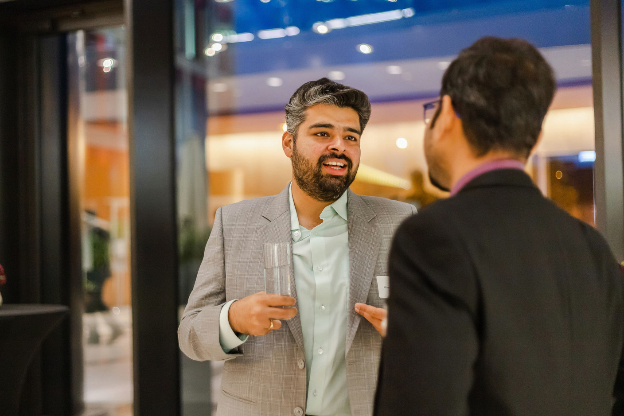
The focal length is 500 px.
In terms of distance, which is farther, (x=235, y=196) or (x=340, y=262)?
(x=235, y=196)

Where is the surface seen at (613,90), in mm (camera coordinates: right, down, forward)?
(1317, -515, 2195)

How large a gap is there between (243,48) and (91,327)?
2.13m

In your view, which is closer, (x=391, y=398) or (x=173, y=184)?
(x=391, y=398)

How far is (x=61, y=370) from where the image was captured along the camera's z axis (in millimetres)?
3332

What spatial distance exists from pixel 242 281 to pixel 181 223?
1.42 m

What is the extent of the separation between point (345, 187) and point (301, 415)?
0.73 m

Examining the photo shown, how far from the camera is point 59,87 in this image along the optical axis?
3.41m

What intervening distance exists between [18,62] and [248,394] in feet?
9.60

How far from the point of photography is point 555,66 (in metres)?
2.45

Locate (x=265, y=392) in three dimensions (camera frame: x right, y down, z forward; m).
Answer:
(-0.15, 0.58, 1.59)

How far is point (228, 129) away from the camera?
3.05 meters

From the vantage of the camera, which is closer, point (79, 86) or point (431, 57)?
point (431, 57)

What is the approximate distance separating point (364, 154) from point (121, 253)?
1.86 meters

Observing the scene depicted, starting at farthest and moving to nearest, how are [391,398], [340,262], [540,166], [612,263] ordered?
[540,166] > [340,262] > [612,263] > [391,398]

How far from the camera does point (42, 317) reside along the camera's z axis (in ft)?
8.65

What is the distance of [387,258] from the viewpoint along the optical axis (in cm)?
174

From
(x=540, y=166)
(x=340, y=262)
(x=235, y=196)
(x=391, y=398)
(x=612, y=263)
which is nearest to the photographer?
(x=391, y=398)

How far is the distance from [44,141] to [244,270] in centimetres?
239

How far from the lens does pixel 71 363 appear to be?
3377 millimetres

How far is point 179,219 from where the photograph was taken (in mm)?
2971

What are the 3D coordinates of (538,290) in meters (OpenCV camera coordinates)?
(0.38, 0.14, 0.85)

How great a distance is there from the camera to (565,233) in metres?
0.91
